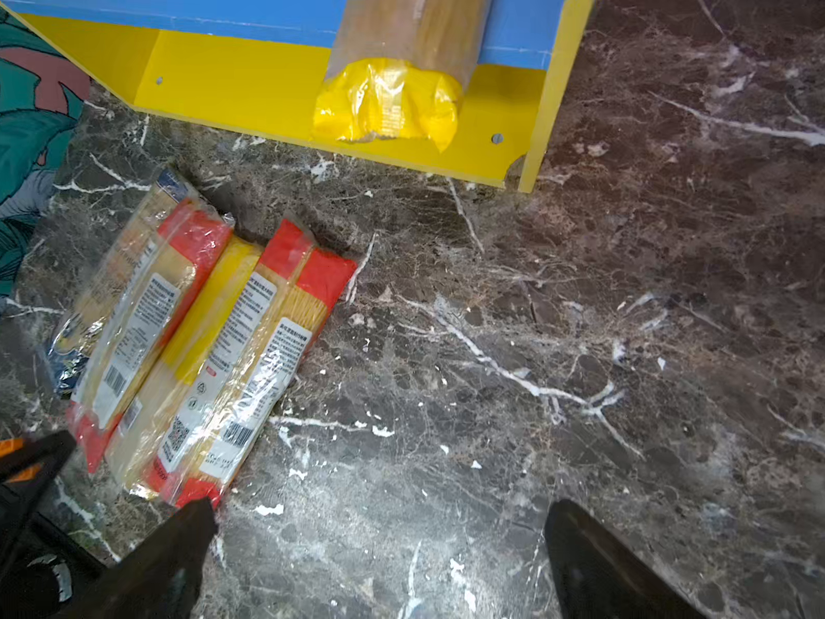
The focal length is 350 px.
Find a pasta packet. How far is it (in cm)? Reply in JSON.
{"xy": [80, 325], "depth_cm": 39.1}
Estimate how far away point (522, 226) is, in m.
0.314
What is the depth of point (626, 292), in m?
0.286
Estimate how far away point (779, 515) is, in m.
0.243
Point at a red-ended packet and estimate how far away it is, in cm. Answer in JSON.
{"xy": [180, 256], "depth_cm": 34.7}
